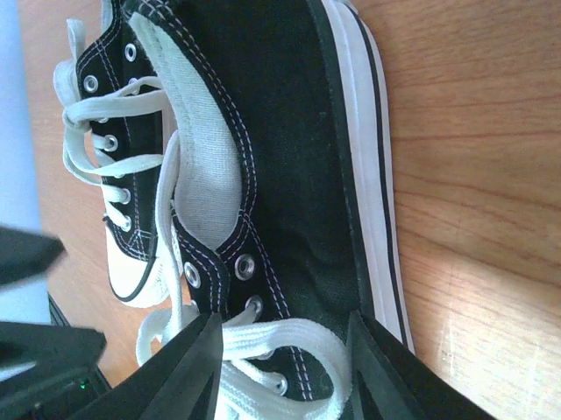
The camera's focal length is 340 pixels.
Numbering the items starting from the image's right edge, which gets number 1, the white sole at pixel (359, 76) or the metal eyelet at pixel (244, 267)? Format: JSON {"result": "the white sole"}
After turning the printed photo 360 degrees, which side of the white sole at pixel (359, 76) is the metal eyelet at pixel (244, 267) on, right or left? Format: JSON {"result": "left"}
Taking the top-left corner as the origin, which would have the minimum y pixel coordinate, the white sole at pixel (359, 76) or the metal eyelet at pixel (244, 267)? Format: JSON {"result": "the white sole"}
